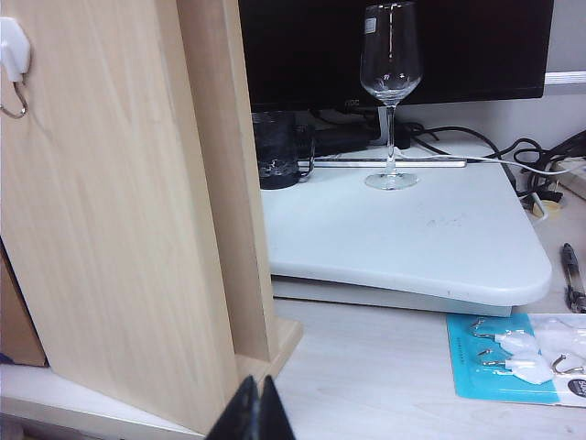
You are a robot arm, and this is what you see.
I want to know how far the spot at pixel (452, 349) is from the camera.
~359 millimetres
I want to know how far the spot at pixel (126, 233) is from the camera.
~257 millimetres
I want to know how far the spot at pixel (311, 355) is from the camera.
~367 millimetres
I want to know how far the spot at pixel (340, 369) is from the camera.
~349 millimetres
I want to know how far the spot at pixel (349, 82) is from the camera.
~662 millimetres
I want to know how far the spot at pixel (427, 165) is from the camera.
~614 millimetres
